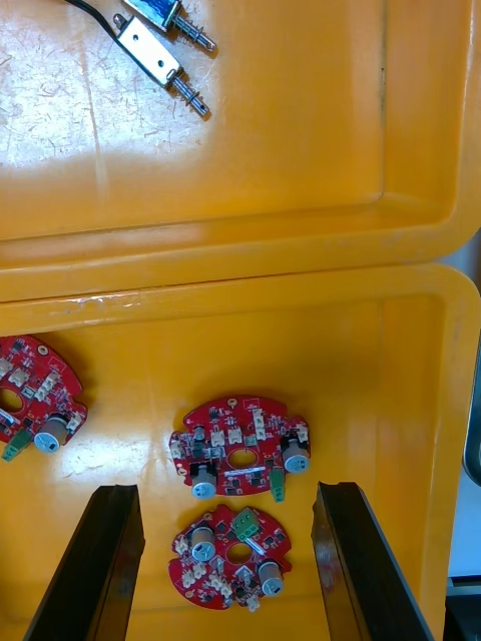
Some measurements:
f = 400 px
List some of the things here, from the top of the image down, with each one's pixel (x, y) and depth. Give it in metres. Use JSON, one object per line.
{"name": "yellow plastic tray", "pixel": [339, 133], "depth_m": 0.208}
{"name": "yellow plastic tray", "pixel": [379, 363], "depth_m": 0.251}
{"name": "red circuit board", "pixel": [46, 386], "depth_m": 0.238}
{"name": "red circuit board", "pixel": [218, 428], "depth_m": 0.249}
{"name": "red circuit board", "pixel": [221, 582], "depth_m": 0.290}

